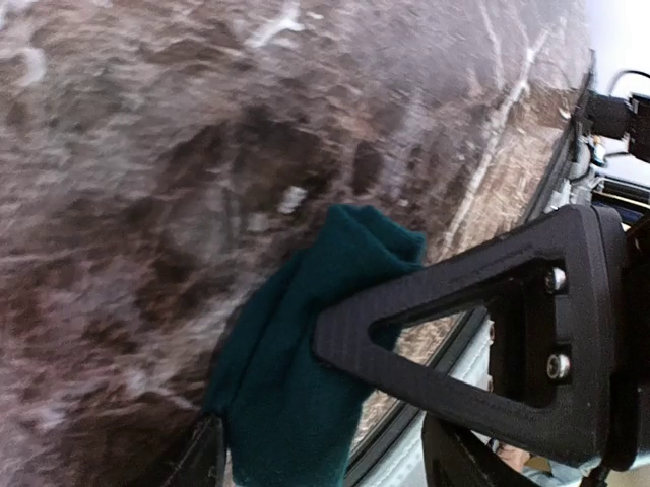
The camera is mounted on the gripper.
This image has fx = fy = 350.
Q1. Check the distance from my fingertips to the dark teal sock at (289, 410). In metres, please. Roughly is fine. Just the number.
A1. 0.01

